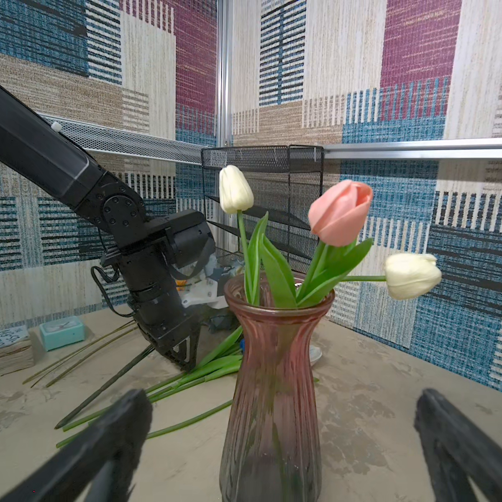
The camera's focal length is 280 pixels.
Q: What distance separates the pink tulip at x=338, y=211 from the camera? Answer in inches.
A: 6.7in
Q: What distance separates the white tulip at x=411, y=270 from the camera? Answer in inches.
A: 8.7in
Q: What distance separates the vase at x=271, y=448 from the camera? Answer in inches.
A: 9.8in
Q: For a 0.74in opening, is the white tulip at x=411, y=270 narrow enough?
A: no
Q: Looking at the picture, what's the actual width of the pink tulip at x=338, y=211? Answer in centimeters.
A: 3.4cm
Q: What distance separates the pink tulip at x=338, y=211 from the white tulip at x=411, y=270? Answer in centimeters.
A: 9.3cm
